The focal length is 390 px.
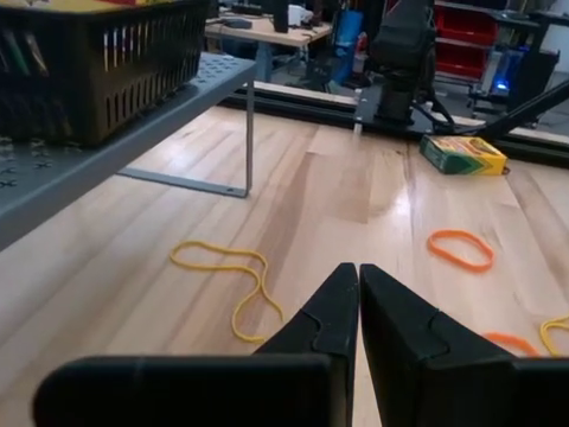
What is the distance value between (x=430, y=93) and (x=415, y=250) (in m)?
0.321

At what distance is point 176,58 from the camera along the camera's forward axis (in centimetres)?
22.2

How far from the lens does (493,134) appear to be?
56.1cm

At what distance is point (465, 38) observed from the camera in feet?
10.945

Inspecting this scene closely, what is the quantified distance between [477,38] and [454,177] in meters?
3.539

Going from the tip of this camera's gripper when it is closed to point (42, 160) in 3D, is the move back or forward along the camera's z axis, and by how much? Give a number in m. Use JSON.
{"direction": "forward", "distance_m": 0.052}

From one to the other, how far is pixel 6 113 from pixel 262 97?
53.5cm

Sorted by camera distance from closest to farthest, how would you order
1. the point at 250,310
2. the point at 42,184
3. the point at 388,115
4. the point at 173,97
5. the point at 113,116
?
the point at 42,184, the point at 113,116, the point at 173,97, the point at 250,310, the point at 388,115

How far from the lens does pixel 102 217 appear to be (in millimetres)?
366

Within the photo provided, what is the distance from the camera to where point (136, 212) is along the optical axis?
14.82 inches

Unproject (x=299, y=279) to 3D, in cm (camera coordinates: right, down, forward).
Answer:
(1.3, 5.3, 31.2)

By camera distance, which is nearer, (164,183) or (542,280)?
(542,280)

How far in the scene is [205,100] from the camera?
26.1 centimetres

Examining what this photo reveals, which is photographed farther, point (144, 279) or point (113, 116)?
point (144, 279)

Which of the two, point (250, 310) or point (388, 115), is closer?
point (250, 310)

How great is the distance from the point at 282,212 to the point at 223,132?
217mm

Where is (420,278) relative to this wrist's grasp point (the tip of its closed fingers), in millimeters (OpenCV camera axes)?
(95, 36, 212)

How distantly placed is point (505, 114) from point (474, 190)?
0.172 meters

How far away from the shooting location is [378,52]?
540 mm

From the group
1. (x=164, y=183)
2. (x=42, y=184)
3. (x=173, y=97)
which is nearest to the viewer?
(x=42, y=184)

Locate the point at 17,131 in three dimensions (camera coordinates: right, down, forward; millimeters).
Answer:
(-109, -34, 170)

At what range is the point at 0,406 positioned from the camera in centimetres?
21.6

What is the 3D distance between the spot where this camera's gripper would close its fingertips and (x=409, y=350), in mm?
47

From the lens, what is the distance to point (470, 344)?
0.059 meters

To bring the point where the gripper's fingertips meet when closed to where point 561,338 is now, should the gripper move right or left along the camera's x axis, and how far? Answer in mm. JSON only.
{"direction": "right", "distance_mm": 190}

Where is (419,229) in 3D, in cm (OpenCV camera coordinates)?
(13.9, 1.7, 38.4)
